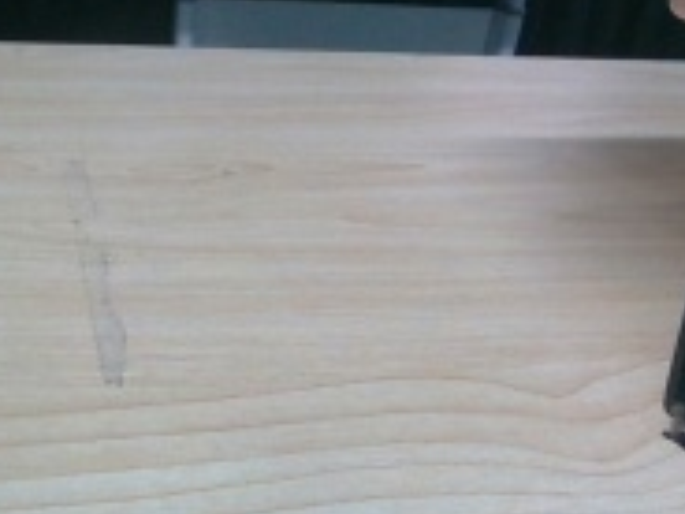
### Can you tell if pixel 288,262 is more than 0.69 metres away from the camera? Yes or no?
no

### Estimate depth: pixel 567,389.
0.253 metres

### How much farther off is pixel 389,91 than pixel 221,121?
0.082 metres

